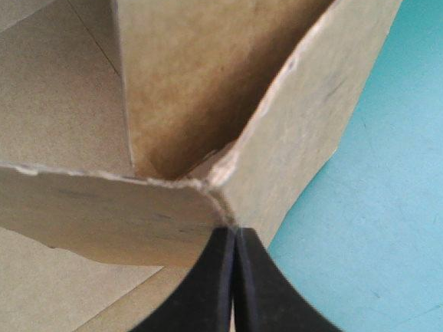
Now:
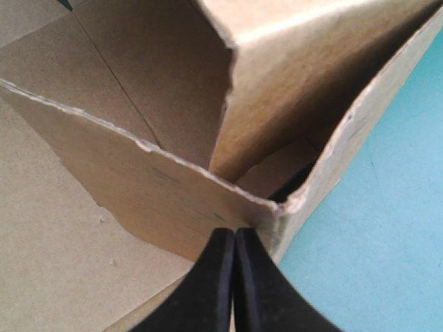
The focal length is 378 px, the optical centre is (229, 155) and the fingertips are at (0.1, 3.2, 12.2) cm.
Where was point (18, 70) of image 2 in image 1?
[13, 56]
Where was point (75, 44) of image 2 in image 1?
[68, 28]
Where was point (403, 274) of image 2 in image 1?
[399, 231]
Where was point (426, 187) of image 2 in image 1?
[419, 144]
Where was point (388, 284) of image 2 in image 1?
[384, 242]
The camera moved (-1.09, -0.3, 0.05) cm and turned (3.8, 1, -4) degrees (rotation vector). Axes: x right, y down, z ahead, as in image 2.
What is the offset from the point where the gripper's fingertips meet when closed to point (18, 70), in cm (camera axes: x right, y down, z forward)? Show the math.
Match in image 1: (13, 56)
Lens distortion: small
With the camera's turn undone = (13, 56) rotated by (-3.8, -1, 4) degrees = (14, 67)
Shift in x = 14 - 18 = -4 px, too small to triangulate
Depth by eye ≈ 30.6 cm
Right of the camera ≈ -16.9 cm
Down from the camera ≈ -6.8 cm
Offset = (right, down, depth) - fingertips = (-16.9, -6.8, 30.6) - (0.1, 3.2, 12.2) = (-17.0, -10.0, 18.4) cm
Between the fingers? no
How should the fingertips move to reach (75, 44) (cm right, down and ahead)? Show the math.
Match in image 1: (68, 28)
Lens distortion: small
With the camera's turn undone = (68, 28) rotated by (-3.8, -1, 4) degrees = (72, 44)
Shift in x = 72 - 75 = -3 px, too small to triangulate
Depth by eye ≈ 31.3 cm
Right of the camera = (x - centre x) × depth / focal length = (75 - 229) × 31.3 / 378 = -12.8 cm
Down from the camera = (y - centre y) × depth / focal length = (44 - 155) × 31.3 / 378 = -9.2 cm
Offset = (right, down, depth) - fingertips = (-12.8, -9.2, 31.3) - (0.1, 3.2, 12.2) = (-12.9, -12.4, 19.1) cm
Between the fingers? no
